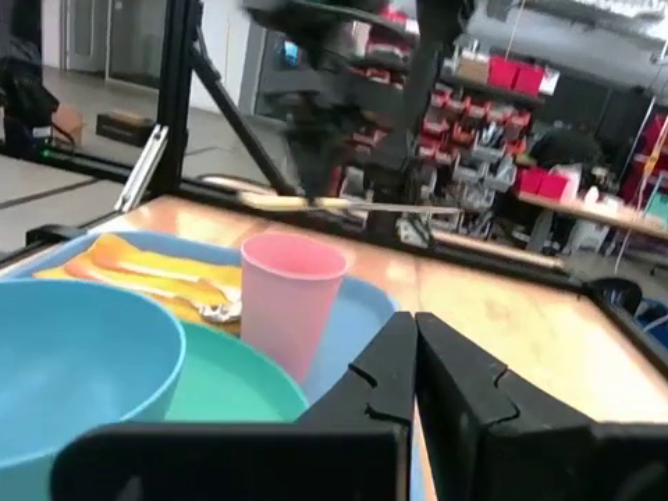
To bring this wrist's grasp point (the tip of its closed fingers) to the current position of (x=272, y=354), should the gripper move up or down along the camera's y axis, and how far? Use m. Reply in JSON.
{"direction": "down", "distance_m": 0.063}

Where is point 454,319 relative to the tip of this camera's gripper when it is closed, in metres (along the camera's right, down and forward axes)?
(0.133, 0.067, 0.444)

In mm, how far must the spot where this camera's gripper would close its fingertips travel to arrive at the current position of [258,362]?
263

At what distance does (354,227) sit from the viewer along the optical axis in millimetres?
759

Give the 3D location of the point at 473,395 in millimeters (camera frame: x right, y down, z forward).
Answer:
(20, 21, 62)

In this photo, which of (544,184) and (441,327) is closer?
(441,327)

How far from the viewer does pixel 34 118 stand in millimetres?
761

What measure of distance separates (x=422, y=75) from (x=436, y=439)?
0.660 meters

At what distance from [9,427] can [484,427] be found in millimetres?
301

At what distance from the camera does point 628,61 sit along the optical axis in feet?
13.475

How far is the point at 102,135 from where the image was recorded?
3724 mm

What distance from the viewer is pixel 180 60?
0.693 metres

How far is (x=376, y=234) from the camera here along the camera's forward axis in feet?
2.461

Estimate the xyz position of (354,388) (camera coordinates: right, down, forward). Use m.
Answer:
(0.003, 0.020, 0.066)

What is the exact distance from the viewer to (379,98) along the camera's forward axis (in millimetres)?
437

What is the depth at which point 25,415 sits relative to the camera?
0.273 m

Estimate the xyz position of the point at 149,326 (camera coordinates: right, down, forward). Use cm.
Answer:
(-11.5, 4.8, 29.0)

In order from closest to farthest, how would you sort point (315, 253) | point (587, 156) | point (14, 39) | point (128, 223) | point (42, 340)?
point (42, 340) < point (315, 253) < point (128, 223) < point (14, 39) < point (587, 156)

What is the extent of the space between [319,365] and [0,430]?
224mm

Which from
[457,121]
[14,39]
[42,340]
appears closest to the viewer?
[42,340]

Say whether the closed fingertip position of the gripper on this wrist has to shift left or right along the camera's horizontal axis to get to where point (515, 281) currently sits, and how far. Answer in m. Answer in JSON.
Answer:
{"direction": "right", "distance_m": 0.284}

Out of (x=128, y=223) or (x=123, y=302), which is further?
(x=128, y=223)

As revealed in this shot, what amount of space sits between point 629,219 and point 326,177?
2362mm

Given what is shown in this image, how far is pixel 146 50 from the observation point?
501.1 centimetres

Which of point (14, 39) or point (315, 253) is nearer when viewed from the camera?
point (315, 253)

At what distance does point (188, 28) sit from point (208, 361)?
53.3cm

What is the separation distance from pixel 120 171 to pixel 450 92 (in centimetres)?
182.8
